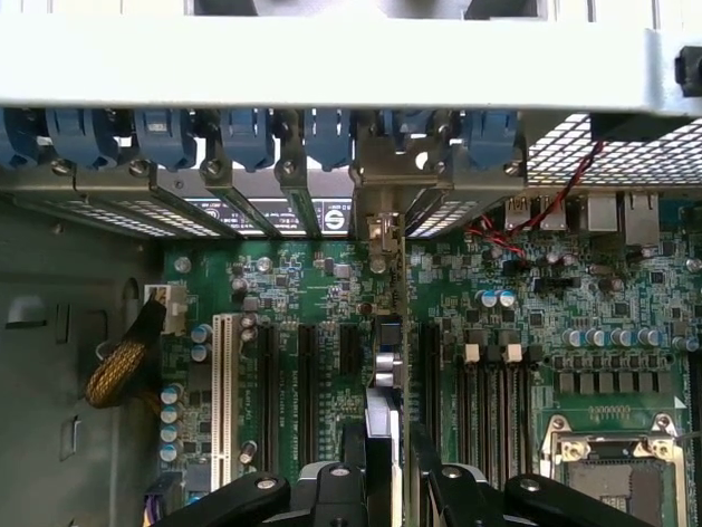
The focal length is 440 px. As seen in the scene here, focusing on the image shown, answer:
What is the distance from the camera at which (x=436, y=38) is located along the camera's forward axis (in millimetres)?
78

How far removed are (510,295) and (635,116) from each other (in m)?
0.146

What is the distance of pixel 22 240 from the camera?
0.444 ft

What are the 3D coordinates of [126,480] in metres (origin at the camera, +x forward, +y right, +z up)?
(0.196, -0.102, -0.099)

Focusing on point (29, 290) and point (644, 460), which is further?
point (644, 460)

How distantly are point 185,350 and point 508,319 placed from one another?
166mm

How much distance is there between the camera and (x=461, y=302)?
22.8 cm

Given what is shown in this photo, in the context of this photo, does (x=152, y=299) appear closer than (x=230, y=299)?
Yes

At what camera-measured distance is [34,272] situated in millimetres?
141

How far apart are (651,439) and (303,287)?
196 millimetres

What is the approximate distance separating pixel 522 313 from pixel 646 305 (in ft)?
0.222

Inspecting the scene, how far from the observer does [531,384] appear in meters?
0.225

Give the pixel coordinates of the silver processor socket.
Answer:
(619,470)

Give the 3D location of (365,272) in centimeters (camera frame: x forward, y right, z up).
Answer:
(22.9, 0.8, -0.5)

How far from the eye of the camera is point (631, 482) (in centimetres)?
22.2

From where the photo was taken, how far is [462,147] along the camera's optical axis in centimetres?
11.7

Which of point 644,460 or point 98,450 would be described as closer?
point 98,450

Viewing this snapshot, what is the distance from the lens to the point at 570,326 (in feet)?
0.749

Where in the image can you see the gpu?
(380, 432)
